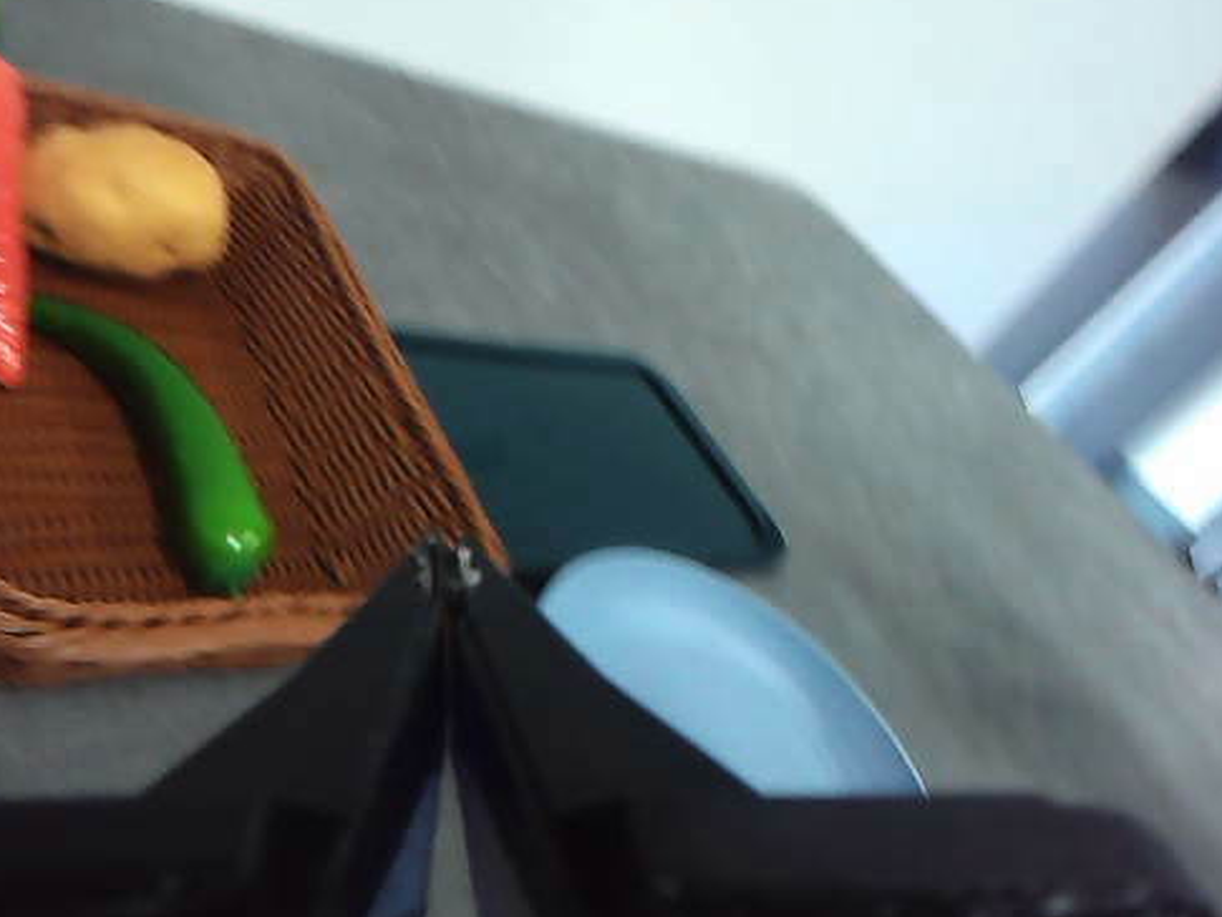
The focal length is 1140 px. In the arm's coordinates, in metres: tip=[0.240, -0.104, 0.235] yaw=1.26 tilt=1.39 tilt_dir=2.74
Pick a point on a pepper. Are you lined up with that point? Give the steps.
Pepper: pixel (165, 449)
Spot straight below the gripper: below the picture
Gap right in the picture ≈ -0.019 m
Gap up in the picture ≈ 0.224 m
Picture right, in the arm's axes = (cos(yaw), sin(yaw)) = (cos(1.26), sin(1.26)) = (0.306, 0.952)
Picture up, in the arm's axes = (-sin(yaw), cos(yaw)) = (-0.952, 0.306)
Move = gap right * picture right + gap up * picture up = -0.019 * (0.306, 0.952) + 0.224 * (-0.952, 0.306) = (-0.219, 0.050) m
Target = tip + move = (0.240, -0.104) + (-0.219, 0.050) = (0.021, -0.054) m
Length of the move = sqrt((-0.219)^2 + 0.050^2) = 0.225 m
Lined up (within 0.02 m)? 0.225 >= 0.02, so no
